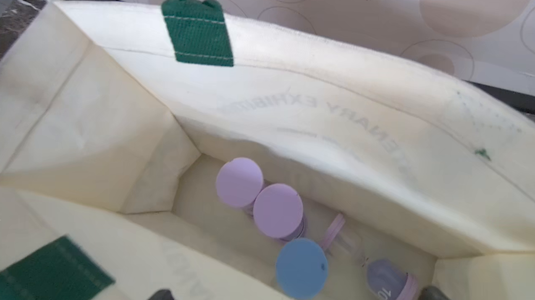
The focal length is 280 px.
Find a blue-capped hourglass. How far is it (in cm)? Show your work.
Position in the image: (302, 274)
Edges: (276, 258), (326, 279)
Size in pixels = √((326 - 276)² + (279 - 258)²) = 54 px
True size ≈ 4.3 cm
Depth = focal length × true size / size in pixels = 280 × 4.3 / 54 = 22.3 cm
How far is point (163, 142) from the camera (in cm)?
29.3
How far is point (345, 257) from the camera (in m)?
0.317
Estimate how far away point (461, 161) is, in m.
0.159
